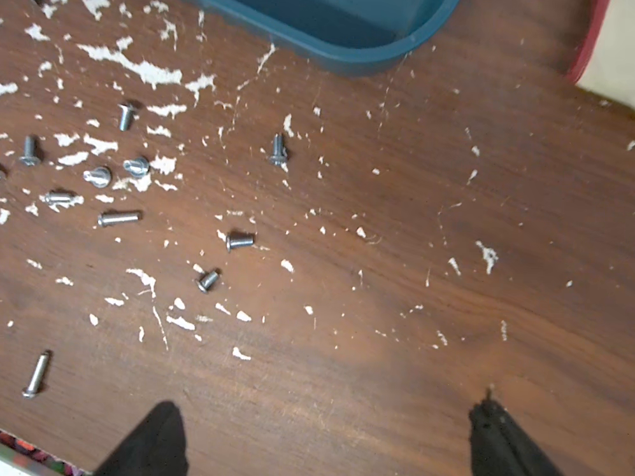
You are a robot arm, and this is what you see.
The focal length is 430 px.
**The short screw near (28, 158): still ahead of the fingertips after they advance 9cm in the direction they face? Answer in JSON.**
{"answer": true}

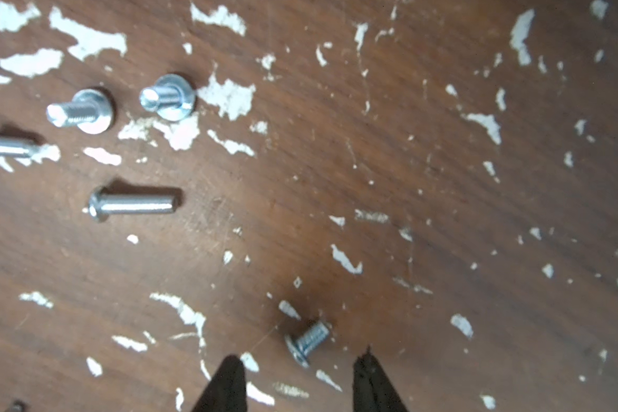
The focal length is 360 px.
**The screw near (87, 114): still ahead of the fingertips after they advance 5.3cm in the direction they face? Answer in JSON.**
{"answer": false}

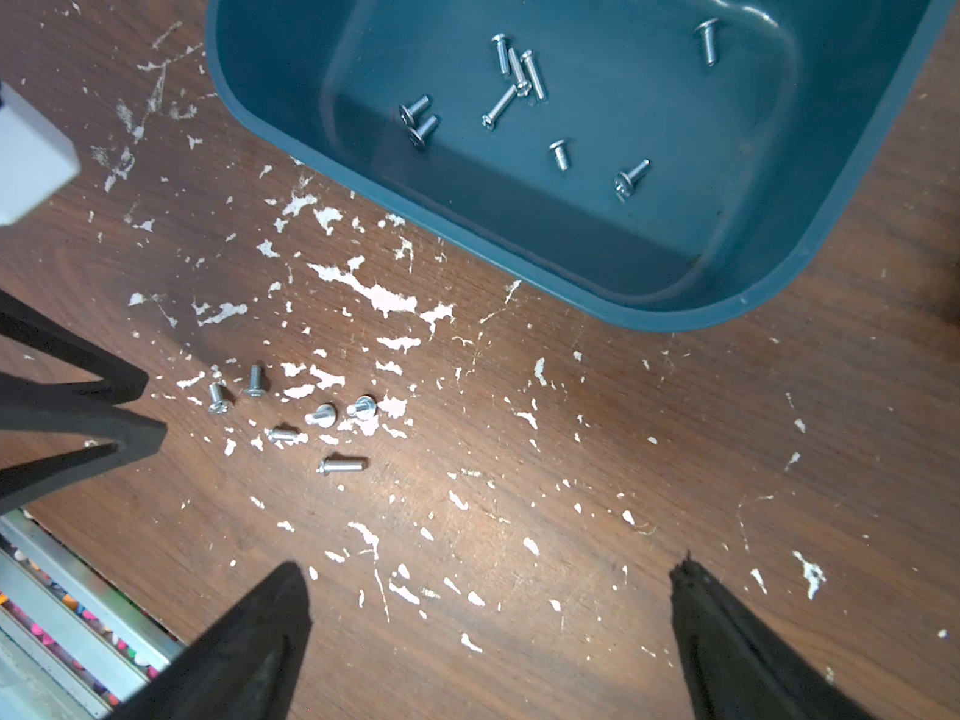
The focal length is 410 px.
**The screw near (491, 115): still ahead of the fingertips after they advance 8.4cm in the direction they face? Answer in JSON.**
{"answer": true}

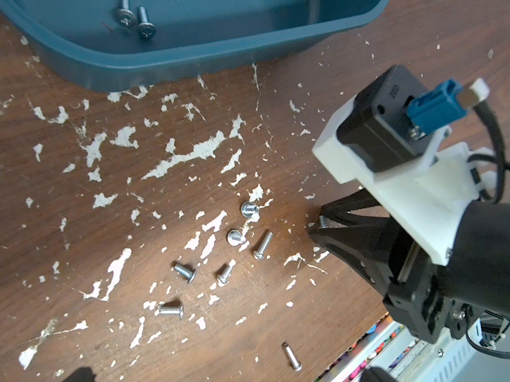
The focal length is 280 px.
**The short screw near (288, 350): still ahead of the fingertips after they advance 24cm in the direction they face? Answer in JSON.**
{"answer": false}

